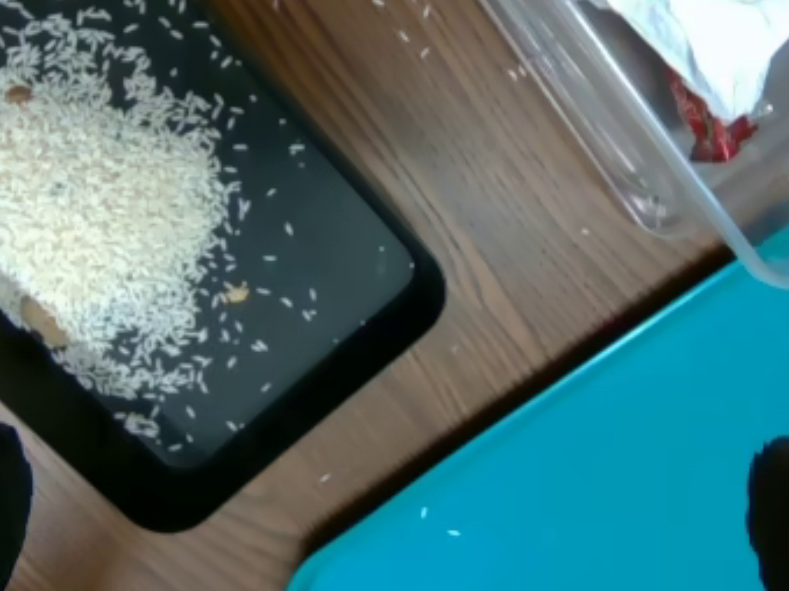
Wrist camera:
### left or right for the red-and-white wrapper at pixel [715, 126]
right

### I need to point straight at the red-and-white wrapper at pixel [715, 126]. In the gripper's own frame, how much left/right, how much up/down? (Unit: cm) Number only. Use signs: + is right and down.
14.0, 4.5

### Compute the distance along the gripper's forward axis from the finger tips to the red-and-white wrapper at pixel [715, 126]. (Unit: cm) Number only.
24.1

